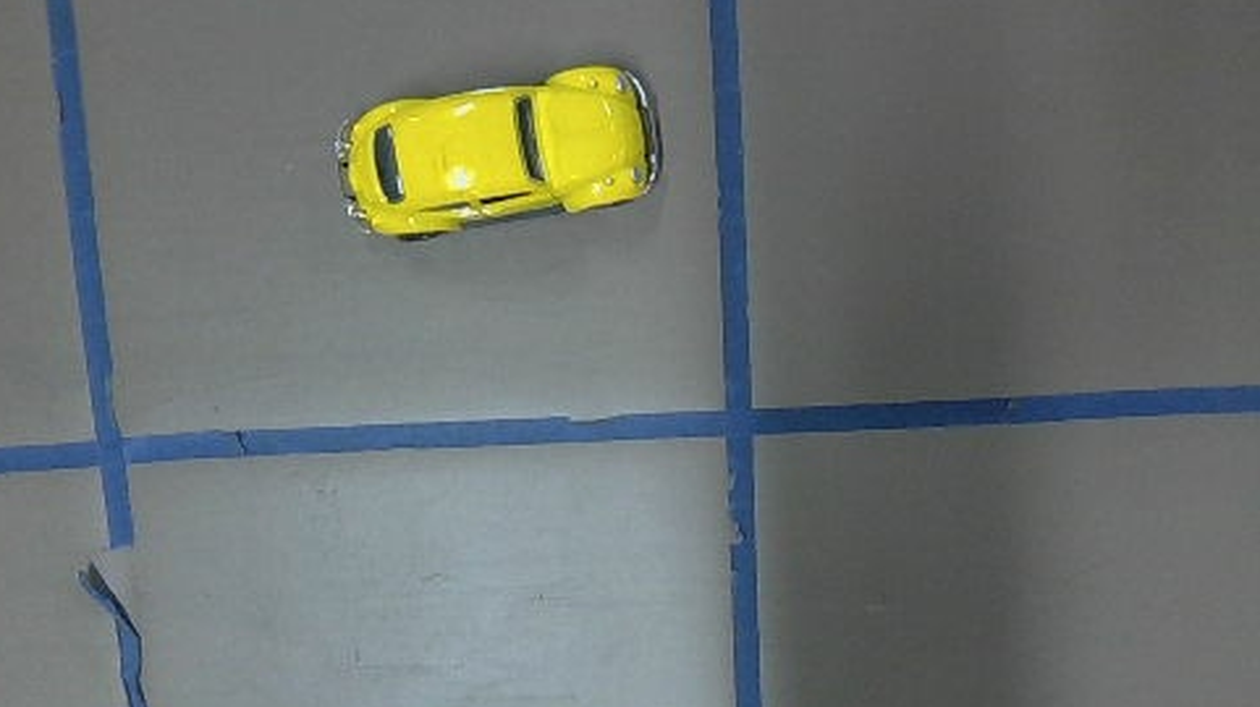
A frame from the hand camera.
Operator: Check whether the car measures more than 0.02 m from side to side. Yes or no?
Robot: Yes
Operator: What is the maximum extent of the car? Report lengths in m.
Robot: About 0.112 m
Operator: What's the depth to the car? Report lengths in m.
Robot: About 0.413 m
